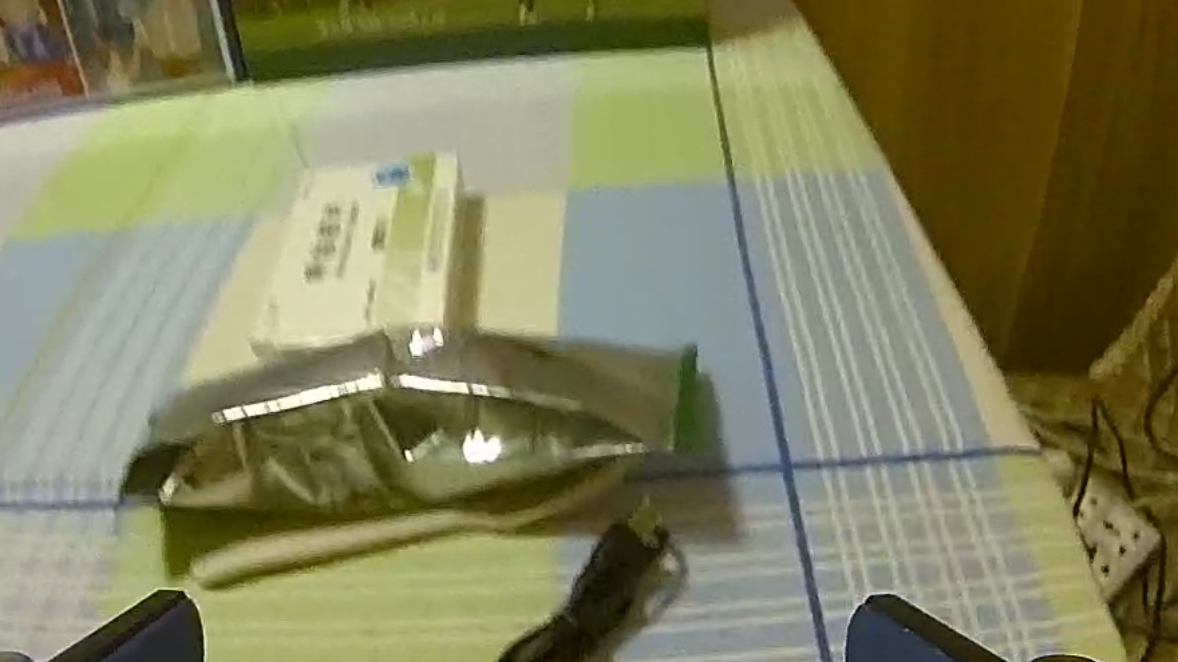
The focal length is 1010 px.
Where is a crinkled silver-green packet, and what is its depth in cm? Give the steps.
Location: (380, 424)
Endpoints: (142, 453), (688, 384)
Apparent size = sqrt((688 - 142)^2 + (453 - 384)^2) = 550 px
Physical size: about 17.1 cm
Depth = focal length * physical size / apparent size = 1010 * 17.1 / 550 = 31.4 cm
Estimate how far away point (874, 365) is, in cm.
35.2
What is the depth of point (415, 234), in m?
0.395
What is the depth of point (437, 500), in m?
0.321
